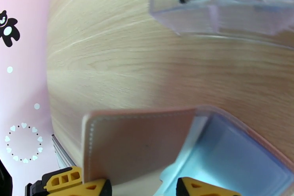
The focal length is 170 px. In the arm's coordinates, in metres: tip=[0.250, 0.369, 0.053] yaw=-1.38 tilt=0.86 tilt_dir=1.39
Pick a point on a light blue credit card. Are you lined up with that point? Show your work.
Light blue credit card: at (234, 157)
Going straight down, the gripper lands at: (169, 171)
Error right in the image ≈ 0.039 m
Error up in the image ≈ 0.015 m
Image right, in the arm's axes = (cos(yaw), sin(yaw)) = (cos(-1.38), sin(-1.38)) = (0.190, -0.982)
Image up, in the arm's axes = (-sin(yaw), cos(yaw)) = (0.982, 0.190)
Move = error right × image right + error up × image up = 0.039 × (0.190, -0.982) + 0.015 × (0.982, 0.190) = (0.022, -0.035) m
New position = tip + move = (0.250, 0.369) + (0.022, -0.035) = (0.272, 0.334) m
Distance to move = √(0.022² + (-0.035)²) = 0.041 m
Lined up (within 0.02 m)? 0.041 ≥ 0.02, so no
